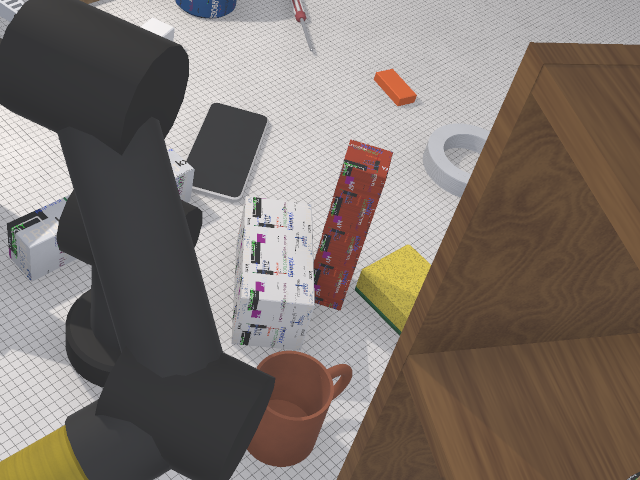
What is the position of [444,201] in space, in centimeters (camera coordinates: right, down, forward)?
(14.9, -4.6, 106.8)

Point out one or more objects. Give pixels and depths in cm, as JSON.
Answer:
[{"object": "block", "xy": [395, 87], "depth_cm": 118.0}, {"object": "mug", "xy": [295, 399], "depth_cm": 82.3}]

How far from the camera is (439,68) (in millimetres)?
1256

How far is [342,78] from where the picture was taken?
3.918 ft

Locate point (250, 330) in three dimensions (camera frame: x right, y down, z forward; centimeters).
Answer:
(-6.6, 8.6, 84.9)

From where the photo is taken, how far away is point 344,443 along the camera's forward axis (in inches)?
32.11

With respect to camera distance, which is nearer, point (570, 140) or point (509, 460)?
point (570, 140)

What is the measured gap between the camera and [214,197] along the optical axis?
993 millimetres

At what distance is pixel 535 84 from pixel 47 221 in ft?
1.874

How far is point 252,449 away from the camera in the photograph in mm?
783

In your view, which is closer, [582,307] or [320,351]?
[582,307]

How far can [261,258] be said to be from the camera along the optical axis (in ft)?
2.788

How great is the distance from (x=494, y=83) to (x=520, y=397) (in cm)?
76.5

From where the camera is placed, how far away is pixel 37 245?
0.837 m

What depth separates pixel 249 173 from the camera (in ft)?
3.353

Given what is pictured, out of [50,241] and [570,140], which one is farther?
[50,241]

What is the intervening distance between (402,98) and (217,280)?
1.316 ft

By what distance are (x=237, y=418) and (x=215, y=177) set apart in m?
0.508
